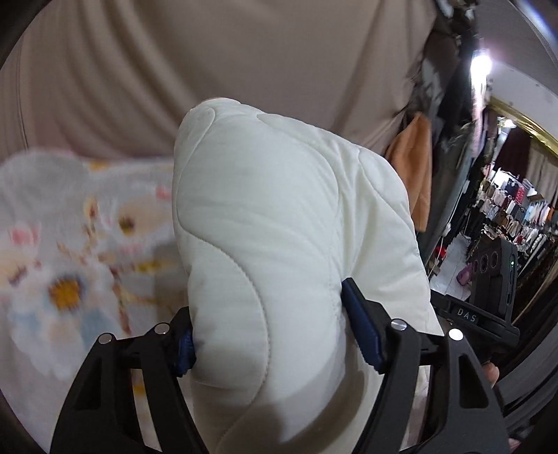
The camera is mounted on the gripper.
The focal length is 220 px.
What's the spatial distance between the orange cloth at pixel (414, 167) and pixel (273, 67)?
24.7 in
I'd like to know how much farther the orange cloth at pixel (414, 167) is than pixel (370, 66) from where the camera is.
6.7 in
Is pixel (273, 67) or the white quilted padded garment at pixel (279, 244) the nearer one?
the white quilted padded garment at pixel (279, 244)
